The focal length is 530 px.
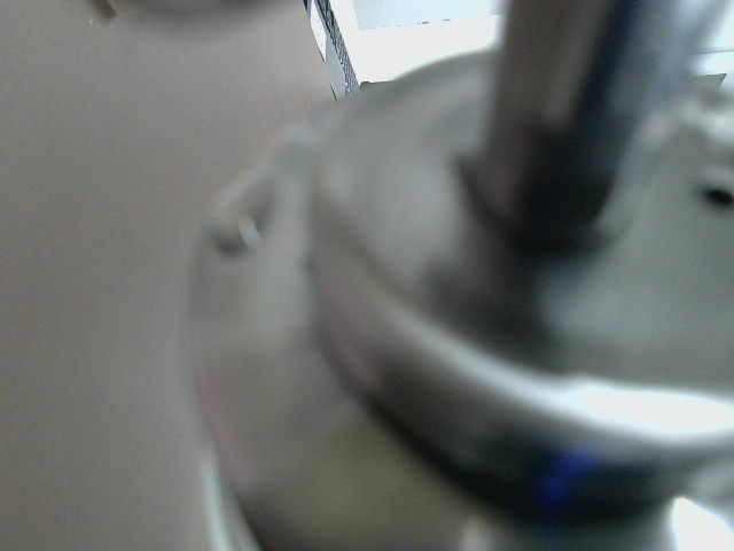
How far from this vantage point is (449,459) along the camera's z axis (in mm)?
176

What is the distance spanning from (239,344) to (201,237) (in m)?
0.170

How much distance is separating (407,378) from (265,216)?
0.361ft

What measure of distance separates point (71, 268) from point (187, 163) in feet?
0.411

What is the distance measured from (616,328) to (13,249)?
24.5 centimetres

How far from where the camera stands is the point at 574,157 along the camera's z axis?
22.6 centimetres

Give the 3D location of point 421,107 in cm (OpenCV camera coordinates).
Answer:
(2.6, -8.2, 26.2)

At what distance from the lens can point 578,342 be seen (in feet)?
0.707

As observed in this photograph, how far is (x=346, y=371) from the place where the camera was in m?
0.194

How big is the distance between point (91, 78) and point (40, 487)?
186 mm

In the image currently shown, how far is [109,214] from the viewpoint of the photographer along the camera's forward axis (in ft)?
0.873

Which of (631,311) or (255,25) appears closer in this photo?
(631,311)

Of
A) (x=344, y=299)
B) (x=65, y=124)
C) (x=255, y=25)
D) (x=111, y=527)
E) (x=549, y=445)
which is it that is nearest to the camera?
(x=549, y=445)

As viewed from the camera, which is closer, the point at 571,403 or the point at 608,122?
the point at 571,403

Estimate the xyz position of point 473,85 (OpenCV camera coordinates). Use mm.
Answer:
(48, -87, 244)

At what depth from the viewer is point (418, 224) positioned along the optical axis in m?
0.237

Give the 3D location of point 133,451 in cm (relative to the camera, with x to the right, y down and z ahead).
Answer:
(-12.4, 9.4, 27.9)

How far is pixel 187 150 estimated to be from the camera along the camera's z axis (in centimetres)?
34.3

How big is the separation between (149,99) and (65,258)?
0.115 meters

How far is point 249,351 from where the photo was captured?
0.203 meters

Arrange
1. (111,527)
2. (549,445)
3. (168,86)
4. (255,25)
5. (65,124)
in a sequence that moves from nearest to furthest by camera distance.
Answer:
(549,445), (65,124), (111,527), (168,86), (255,25)

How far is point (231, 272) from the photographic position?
0.768ft

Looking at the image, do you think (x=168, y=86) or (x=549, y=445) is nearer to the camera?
(x=549, y=445)
